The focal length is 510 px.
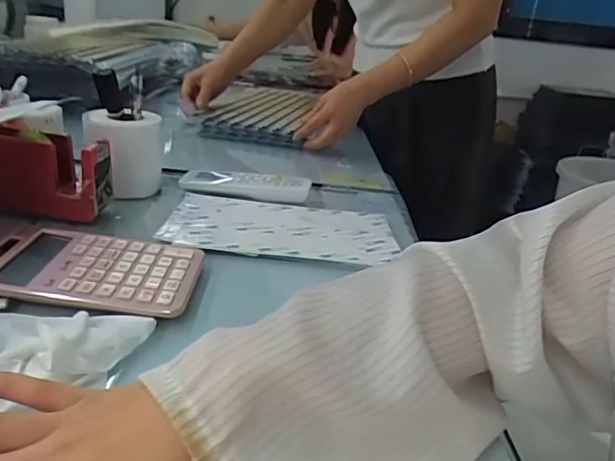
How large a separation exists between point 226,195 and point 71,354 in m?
0.333

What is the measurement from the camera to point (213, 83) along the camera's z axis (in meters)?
0.994

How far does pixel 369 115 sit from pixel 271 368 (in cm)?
69.2

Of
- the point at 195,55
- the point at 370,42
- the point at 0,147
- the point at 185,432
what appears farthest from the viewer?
the point at 195,55

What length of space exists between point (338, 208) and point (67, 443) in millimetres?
444

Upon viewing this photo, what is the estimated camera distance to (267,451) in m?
0.232

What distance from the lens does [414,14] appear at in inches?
35.40

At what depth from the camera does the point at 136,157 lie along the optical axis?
2.002 ft

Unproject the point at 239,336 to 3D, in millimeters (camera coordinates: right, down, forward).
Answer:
(-35, 54, 258)

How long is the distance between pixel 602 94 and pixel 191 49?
6.054 feet

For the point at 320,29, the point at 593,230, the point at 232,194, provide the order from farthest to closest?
the point at 320,29
the point at 232,194
the point at 593,230

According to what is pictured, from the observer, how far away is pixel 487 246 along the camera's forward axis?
344 millimetres

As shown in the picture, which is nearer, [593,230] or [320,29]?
[593,230]

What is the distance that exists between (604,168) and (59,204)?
1849mm

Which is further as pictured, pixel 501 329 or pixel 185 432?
pixel 501 329

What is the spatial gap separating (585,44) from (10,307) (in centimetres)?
265.8

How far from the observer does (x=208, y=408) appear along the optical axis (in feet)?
0.756

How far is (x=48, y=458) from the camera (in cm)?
22.6

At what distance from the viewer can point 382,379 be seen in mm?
262

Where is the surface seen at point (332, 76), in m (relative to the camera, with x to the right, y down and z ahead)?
(0.089, -0.554, 1.855)

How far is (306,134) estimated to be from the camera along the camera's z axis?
2.823ft

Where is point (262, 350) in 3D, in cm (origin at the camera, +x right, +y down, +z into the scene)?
(-2.2, 5.9, 25.2)
